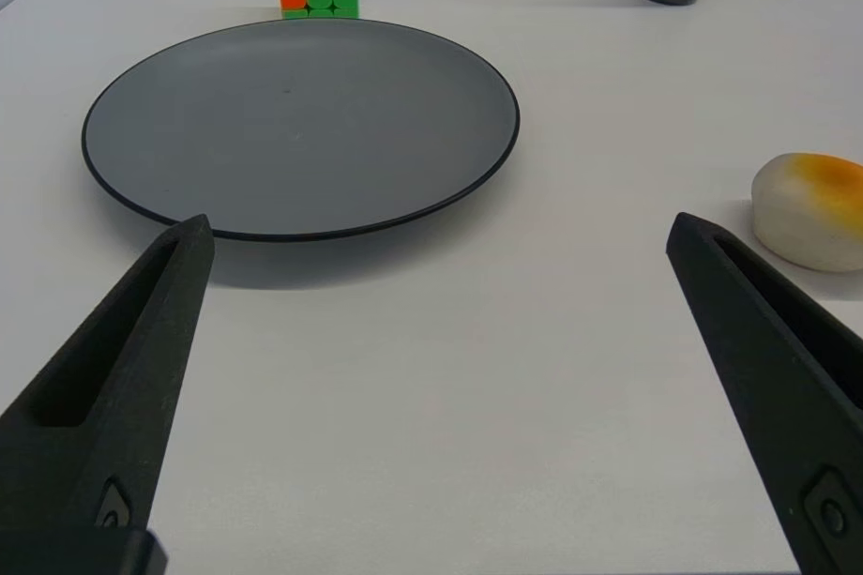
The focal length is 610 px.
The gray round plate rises 0.8 inches from the table.
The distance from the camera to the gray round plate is 13.1 inches.
